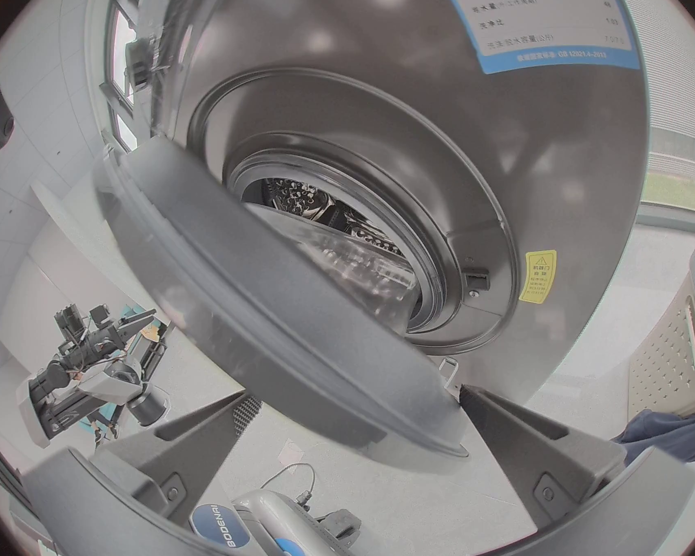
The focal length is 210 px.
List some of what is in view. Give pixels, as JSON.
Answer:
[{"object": "basket", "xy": [680, 354]}]

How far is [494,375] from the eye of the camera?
23.0cm

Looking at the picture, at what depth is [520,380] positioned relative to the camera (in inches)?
8.04

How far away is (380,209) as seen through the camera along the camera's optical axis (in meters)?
0.132

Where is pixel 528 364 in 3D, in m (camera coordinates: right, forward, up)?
(0.189, 0.168, -0.089)

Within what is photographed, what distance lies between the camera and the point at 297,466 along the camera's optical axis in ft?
1.719

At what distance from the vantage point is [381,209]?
131mm

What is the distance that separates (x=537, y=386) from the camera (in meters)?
0.197

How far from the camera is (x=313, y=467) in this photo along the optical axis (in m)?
0.501

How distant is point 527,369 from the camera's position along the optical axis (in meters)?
0.177

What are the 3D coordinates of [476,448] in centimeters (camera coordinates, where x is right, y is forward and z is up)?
(29.4, 35.3, -39.2)
